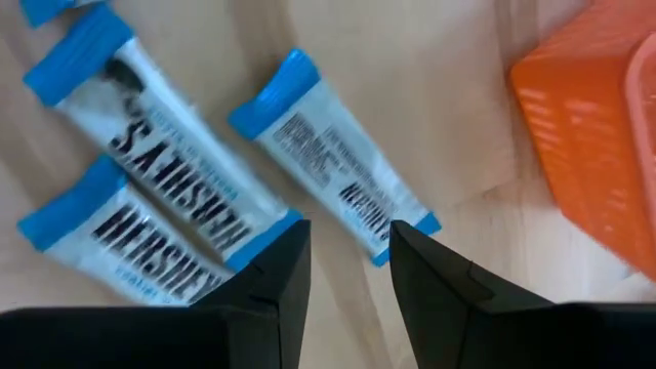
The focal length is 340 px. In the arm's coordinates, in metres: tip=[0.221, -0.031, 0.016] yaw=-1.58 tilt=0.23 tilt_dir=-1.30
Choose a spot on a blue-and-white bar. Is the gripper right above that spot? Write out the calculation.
Blue-and-white bar: at (328, 178)
Going straight down, the gripper lands at: (341, 214)
Gap right in the image ≈ -0.005 m
Gap up in the image ≈ 0.015 m
Image right, in the arm's axes = (cos(yaw), sin(yaw)) = (cos(-1.58), sin(-1.58)) = (-0.009, -1.000)
Image up, in the arm's axes = (-sin(yaw), cos(yaw)) = (1.000, -0.009)
Move = gap right × image right + gap up × image up = -0.005 × (-0.009, -1.000) + 0.015 × (1.000, -0.009) = (0.015, 0.005) m
Target = tip + move = (0.221, -0.031) + (0.015, 0.005) = (0.236, -0.026) m
Distance to move = √(0.015² + 0.005²) = 0.016 m
Lined up (within 0.02 m)? 0.016 < 0.02, so yes
